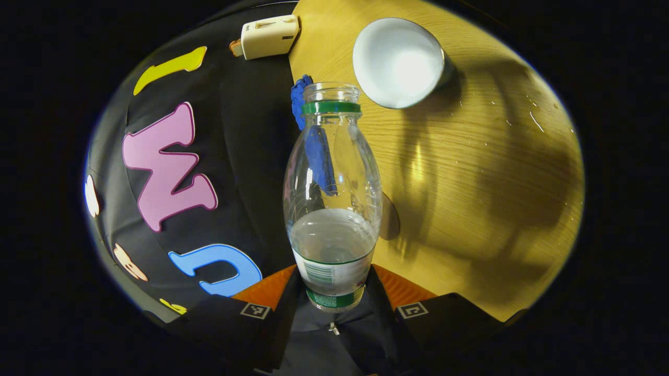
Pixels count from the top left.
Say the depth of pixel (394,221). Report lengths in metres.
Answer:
0.223
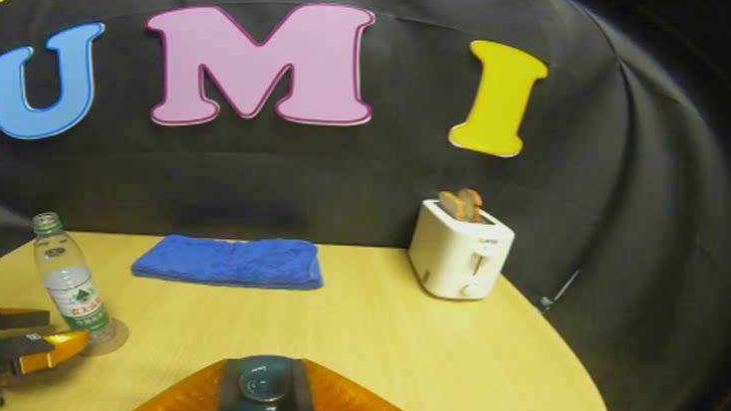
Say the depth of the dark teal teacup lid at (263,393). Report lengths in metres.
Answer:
0.098
